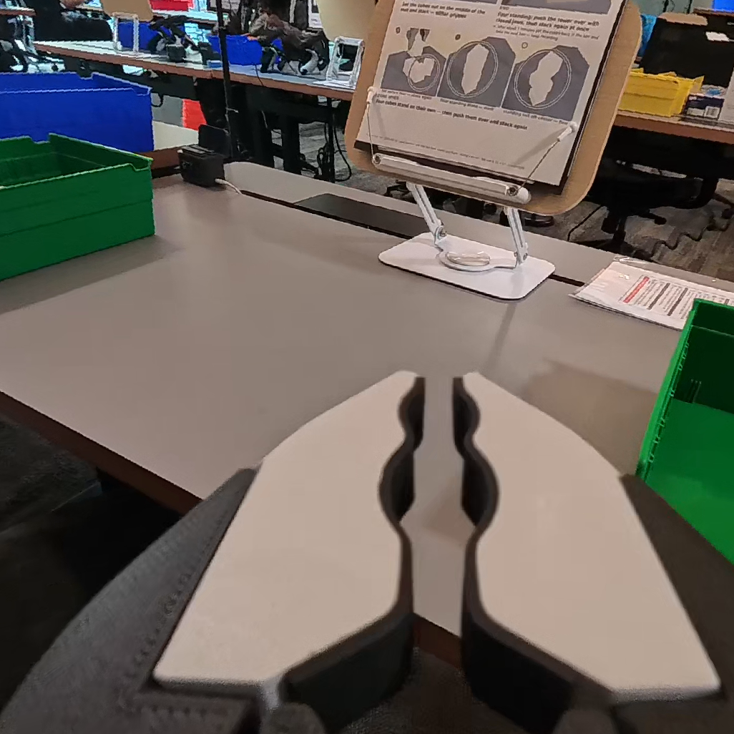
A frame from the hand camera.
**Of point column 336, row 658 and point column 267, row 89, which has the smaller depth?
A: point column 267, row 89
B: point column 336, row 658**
B

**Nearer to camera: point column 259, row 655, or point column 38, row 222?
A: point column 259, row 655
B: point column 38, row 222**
A

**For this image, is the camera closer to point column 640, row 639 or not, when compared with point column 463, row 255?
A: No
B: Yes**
B

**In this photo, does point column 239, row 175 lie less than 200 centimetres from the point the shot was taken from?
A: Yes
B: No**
A

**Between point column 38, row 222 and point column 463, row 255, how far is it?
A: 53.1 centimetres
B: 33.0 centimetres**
A

